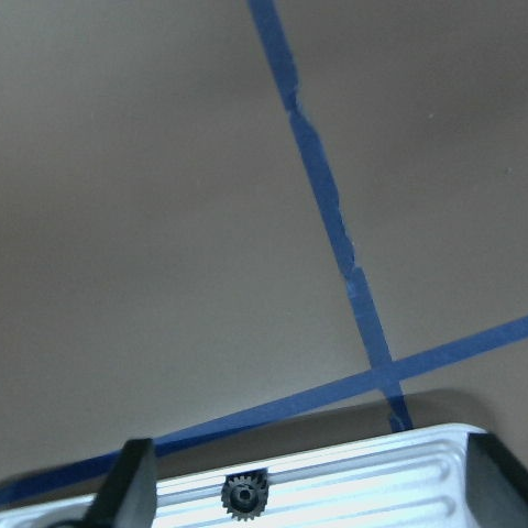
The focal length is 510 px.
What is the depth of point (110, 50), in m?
0.21
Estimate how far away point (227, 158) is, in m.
0.22
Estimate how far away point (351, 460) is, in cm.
23.9
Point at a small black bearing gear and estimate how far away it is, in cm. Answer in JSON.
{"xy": [243, 494], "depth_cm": 23.3}
